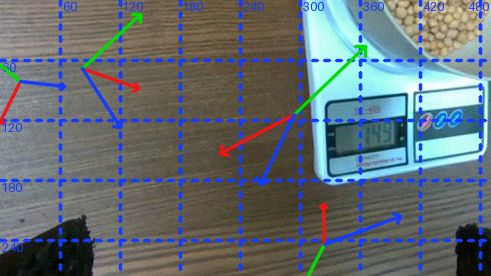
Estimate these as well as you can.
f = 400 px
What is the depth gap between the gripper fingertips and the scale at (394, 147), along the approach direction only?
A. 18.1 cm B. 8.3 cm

A

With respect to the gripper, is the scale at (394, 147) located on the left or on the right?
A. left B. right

B

